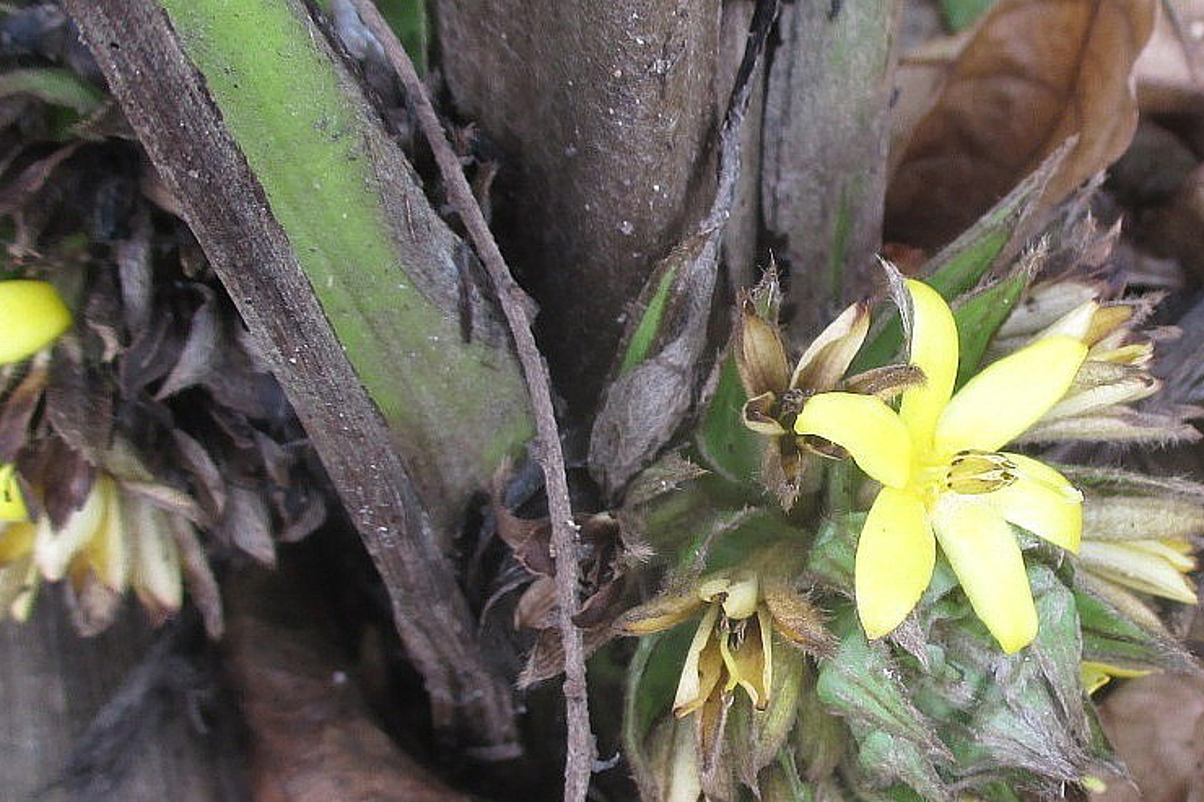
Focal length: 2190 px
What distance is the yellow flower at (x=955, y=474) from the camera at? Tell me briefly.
Its depth is about 0.196 m.
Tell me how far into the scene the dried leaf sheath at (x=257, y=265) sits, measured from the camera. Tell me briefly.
It's about 0.190 m away.
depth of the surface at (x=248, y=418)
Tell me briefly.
Its depth is about 0.224 m.
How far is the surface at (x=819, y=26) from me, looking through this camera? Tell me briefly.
The camera is 0.221 m from the surface at (x=819, y=26).
